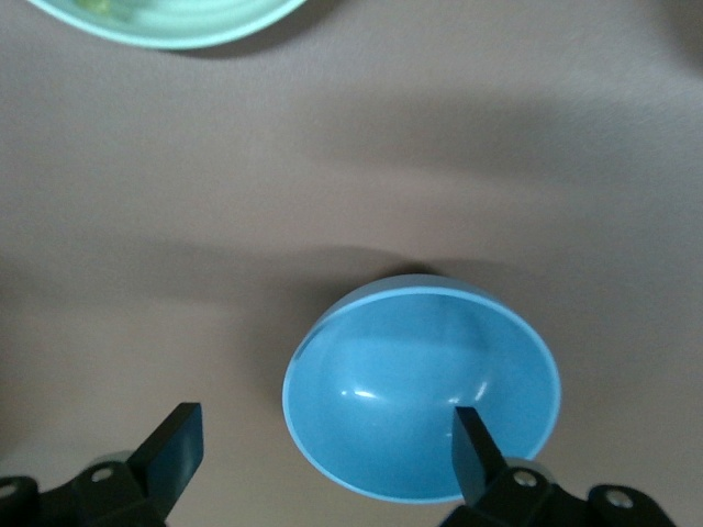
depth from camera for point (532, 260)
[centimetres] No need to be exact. 23
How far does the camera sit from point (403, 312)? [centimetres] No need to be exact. 24
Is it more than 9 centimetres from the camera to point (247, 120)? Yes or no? Yes.
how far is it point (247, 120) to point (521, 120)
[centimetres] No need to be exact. 13
